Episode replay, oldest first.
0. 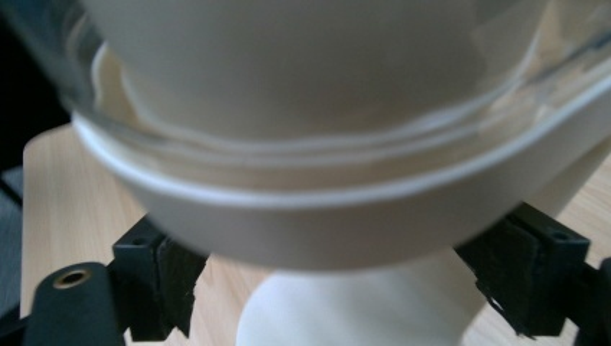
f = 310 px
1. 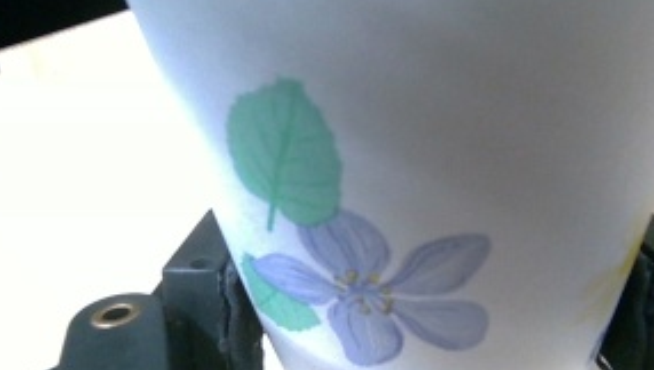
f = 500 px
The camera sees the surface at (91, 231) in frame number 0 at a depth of 27 cm.
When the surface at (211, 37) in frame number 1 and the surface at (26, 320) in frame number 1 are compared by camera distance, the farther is the surface at (26, 320) in frame number 1.
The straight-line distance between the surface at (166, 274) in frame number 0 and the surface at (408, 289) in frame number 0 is 17 cm.
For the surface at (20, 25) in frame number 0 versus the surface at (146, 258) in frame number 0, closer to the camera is the surface at (146, 258) in frame number 0.
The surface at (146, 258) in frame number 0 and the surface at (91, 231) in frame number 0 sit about 26 cm from each other.
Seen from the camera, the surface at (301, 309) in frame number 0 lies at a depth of 20 cm.
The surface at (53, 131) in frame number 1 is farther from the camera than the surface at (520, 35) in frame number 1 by 26 cm.
